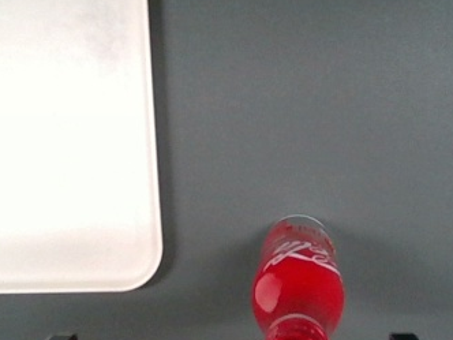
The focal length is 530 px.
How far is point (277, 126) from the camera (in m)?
0.39
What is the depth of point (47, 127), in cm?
39.8
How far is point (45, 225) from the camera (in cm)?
40.6
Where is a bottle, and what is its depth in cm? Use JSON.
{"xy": [299, 284], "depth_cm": 26.4}
